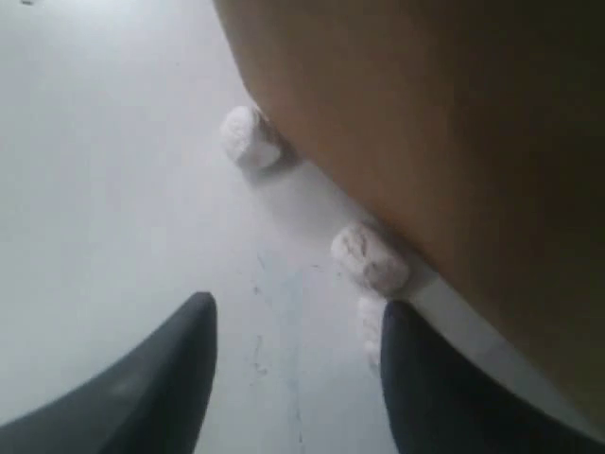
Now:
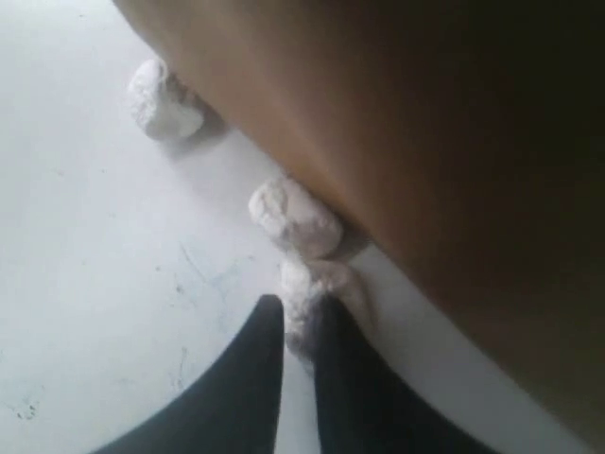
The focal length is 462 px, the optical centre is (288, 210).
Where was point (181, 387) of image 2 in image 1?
[256, 368]
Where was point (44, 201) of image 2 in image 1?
[146, 213]
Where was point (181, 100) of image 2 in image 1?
[268, 139]
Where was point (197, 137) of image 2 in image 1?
[272, 168]
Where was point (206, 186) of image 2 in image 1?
[280, 208]
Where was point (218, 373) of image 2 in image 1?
on the gripper
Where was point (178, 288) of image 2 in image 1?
[255, 288]
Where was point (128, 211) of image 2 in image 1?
[215, 224]
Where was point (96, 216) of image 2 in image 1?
[189, 227]
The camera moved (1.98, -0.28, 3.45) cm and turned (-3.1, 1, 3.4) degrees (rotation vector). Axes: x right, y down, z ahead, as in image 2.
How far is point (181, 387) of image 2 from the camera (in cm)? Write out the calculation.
Same point in image 1: (256, 368)
Lens distortion: small
Without the rotation = (256, 368) rotated by (3.1, -1, -3.4) degrees = (257, 343)
Disparity in x = 257 - 181 = 76 px
Pixels from centre = 257 - 288 = -31 px
Depth = (focal length * move right - pixels from centre * move ahead) / disparity = (462 * 1.98 - (-31) * 3.45) / 76 = (914.76 - (-106.95)) / 76 = 1021.71 / 76 = 13.4 cm
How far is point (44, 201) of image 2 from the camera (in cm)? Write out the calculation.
Same point in image 1: (146, 213)
Lens distortion: too large to triangulate
Depth: about 16.2 cm
